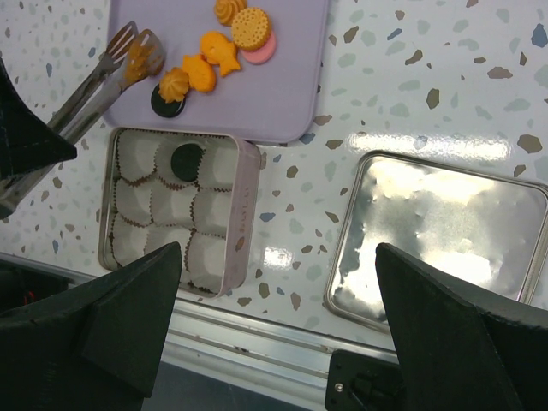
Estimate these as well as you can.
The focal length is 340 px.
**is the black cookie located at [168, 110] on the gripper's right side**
No

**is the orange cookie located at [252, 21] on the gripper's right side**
No

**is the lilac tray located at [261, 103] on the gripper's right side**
No

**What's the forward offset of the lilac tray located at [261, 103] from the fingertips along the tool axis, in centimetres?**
27.1 cm

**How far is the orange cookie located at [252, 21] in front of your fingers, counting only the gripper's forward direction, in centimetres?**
32.5 cm

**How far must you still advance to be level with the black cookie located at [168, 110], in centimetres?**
28.8 cm

